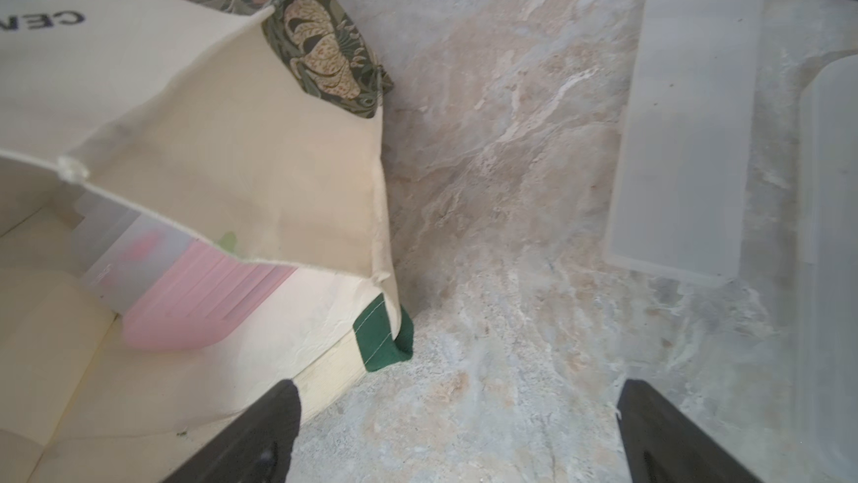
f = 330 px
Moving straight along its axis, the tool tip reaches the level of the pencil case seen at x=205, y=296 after 15.0 centimeters.
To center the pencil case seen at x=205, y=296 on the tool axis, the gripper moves 21.4 centimeters to the left and 10.1 centimeters down.
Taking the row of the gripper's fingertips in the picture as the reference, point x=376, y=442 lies below it.
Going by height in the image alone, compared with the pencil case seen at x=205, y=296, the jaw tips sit lower.
